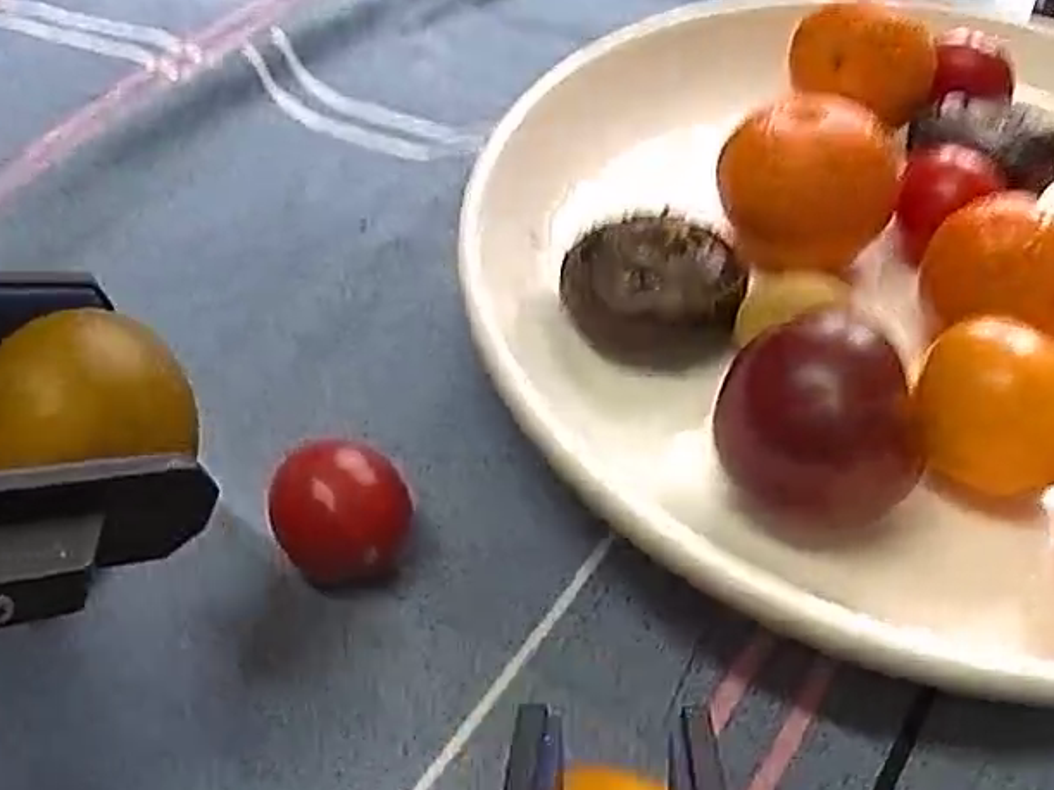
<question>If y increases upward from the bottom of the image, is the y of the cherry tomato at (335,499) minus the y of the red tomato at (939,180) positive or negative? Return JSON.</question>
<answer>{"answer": "negative"}</answer>
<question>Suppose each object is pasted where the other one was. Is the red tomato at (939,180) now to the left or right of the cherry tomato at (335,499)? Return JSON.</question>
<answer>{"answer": "left"}</answer>
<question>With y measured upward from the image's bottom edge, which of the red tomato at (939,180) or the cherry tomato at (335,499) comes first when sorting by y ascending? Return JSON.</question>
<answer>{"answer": "the cherry tomato"}</answer>
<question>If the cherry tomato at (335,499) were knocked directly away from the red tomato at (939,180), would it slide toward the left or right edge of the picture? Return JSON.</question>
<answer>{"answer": "left"}</answer>
